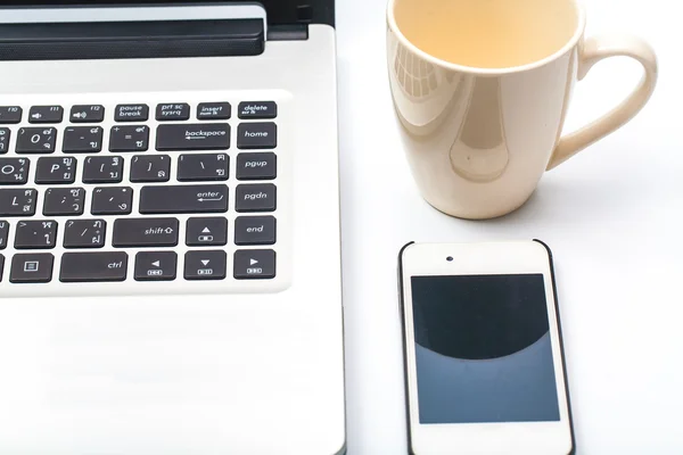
### Give me the direct distance from the phone screen @ 483,349 to the mug handle @ 622,110. Answer in centimetres. No need to be exact. Answer in a sentence.
The direct distance between the phone screen @ 483,349 and the mug handle @ 622,110 works out to 10 centimetres.

### Give me the direct distance from the arrow key @ 155,265 to the right arrow key @ 254,264. Answer in centimetres. No need to be exact. Answer in a sentence.
The direct distance between the arrow key @ 155,265 and the right arrow key @ 254,264 works out to 4 centimetres.

### Give me the direct distance from the spot at pixel 396,330 to the ctrl key @ 93,266. Answer in centimetres. No need to be exact. Answer in a sentence.
The direct distance between the spot at pixel 396,330 and the ctrl key @ 93,266 works out to 12 centimetres.

### Give me the direct distance from the spot at pixel 677,195 to the spot at pixel 459,389. Answer in centimetres. No need to be exact. Answer in a sentence.
The direct distance between the spot at pixel 677,195 and the spot at pixel 459,389 works out to 13 centimetres.

